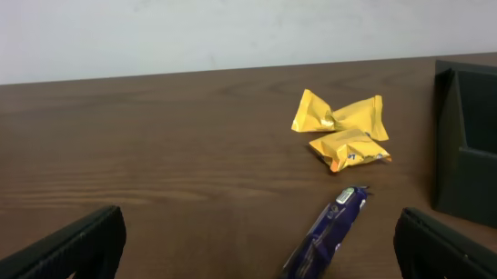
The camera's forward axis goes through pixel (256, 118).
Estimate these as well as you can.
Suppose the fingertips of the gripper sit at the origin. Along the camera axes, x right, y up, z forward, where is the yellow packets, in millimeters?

(112, 34, 290)

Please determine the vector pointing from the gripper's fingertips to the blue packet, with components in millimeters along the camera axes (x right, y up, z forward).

(58, -56, 138)

